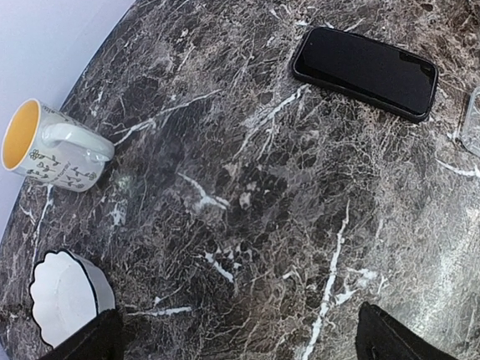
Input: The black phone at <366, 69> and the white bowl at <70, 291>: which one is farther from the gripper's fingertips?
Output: white bowl
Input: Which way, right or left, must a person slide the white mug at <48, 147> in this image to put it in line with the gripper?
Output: right
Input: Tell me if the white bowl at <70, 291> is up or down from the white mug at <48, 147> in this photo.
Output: down
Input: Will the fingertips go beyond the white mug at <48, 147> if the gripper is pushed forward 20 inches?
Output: Yes
